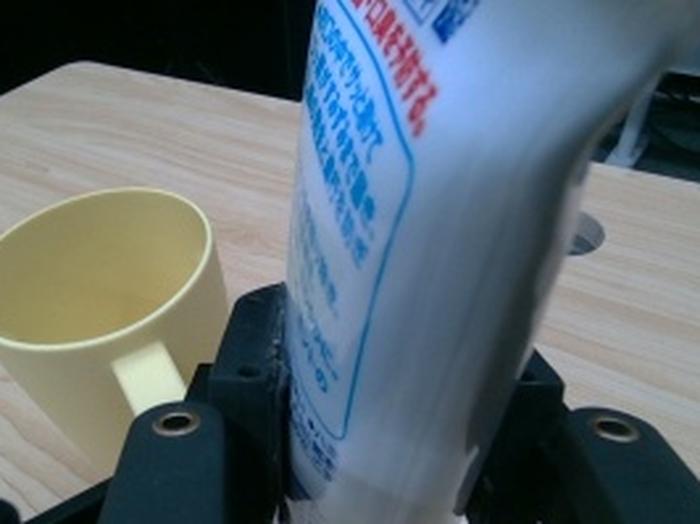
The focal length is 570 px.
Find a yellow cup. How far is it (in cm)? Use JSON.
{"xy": [93, 290], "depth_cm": 24.4}
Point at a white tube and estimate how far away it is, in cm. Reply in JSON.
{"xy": [469, 90], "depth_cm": 4.7}
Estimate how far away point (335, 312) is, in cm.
6.4
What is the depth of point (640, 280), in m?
0.305
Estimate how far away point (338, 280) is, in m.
0.062
